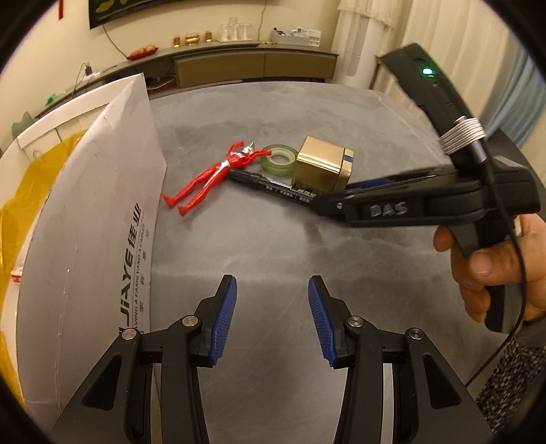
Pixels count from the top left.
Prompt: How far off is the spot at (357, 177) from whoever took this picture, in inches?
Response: around 9.3 inches

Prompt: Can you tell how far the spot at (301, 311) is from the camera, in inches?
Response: around 5.8 inches

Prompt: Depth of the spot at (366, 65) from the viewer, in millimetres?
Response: around 1172 millimetres

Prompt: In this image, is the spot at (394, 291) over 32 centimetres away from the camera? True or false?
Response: false

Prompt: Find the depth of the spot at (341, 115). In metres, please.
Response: around 0.336 metres

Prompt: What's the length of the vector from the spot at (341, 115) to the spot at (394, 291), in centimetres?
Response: around 31.8 centimetres

